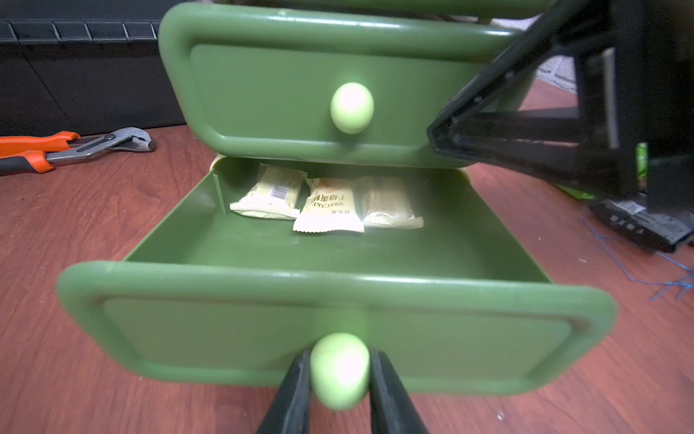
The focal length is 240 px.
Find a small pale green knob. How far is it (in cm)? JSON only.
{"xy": [352, 100], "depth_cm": 12.2}
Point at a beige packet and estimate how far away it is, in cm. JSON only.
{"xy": [329, 213], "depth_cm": 19.2}
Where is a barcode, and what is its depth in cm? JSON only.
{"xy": [278, 192], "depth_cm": 19.8}
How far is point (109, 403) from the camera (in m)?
0.132
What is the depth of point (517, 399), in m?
0.147
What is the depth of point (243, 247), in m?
0.170
